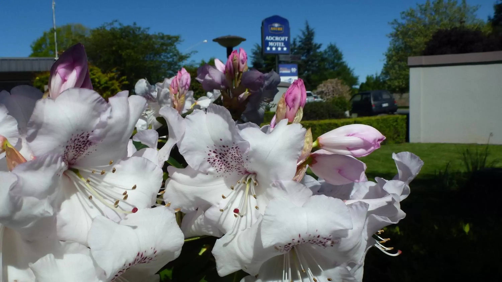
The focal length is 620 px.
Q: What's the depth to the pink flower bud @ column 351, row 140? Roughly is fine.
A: 42 cm
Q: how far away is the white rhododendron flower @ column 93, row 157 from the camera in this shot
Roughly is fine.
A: 42 cm
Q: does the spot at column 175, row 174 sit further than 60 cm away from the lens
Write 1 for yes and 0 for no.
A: 0
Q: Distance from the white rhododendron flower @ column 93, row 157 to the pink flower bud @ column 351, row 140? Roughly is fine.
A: 18 cm
